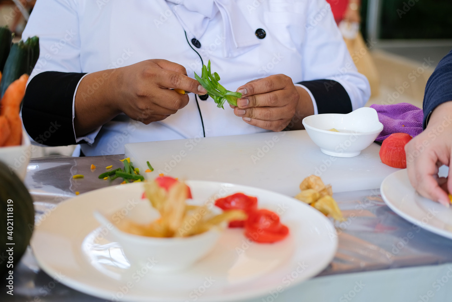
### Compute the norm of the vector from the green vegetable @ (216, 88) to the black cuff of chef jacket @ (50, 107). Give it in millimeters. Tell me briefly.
276 mm or so.

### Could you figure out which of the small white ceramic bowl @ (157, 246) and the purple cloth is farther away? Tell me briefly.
Farther: the purple cloth

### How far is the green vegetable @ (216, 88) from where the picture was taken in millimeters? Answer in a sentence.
Its depth is about 960 mm.

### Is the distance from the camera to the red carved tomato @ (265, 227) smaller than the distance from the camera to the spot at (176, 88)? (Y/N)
Y

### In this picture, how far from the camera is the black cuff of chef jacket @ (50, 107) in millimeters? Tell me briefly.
Around 1013 mm.

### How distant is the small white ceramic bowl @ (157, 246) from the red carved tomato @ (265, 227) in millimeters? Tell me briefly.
roughly 122 mm

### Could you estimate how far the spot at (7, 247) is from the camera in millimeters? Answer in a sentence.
It's 585 mm away.

